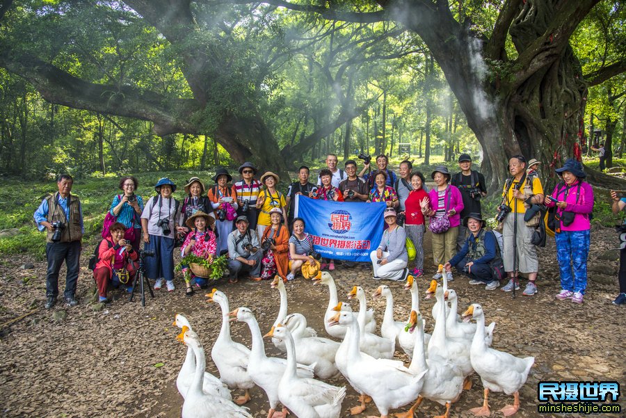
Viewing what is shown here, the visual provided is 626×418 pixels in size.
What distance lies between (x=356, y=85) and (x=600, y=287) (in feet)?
58.6

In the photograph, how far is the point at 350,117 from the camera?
22.5 meters

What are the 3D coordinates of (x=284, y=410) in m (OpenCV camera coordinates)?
(-0.29, 2.03, 3.90)

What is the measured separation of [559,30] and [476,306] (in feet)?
29.7

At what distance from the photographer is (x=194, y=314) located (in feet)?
21.0

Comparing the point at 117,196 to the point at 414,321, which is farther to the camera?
the point at 117,196

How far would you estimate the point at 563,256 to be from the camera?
6340mm

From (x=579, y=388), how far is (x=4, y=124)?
28.3 metres

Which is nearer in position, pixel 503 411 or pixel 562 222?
pixel 503 411

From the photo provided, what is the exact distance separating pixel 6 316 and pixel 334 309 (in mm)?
6039

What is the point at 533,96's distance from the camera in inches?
434

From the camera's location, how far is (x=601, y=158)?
21.3m

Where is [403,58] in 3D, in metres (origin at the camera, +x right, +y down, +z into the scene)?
(4.40, -7.37, 18.83)

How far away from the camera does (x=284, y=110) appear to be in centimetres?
2595

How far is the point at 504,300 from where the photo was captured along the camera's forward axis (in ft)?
21.1

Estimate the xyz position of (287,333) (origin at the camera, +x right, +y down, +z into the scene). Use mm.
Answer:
(-246, 1206, 3734)

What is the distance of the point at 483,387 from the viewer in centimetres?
409

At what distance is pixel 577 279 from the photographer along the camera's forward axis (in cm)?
625

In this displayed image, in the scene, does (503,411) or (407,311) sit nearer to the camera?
(503,411)

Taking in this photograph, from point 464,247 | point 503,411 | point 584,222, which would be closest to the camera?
point 503,411

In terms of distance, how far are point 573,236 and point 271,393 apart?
5274mm

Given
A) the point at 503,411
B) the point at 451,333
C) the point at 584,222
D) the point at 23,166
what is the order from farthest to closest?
the point at 23,166
the point at 584,222
the point at 451,333
the point at 503,411

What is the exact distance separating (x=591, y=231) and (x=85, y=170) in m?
28.3
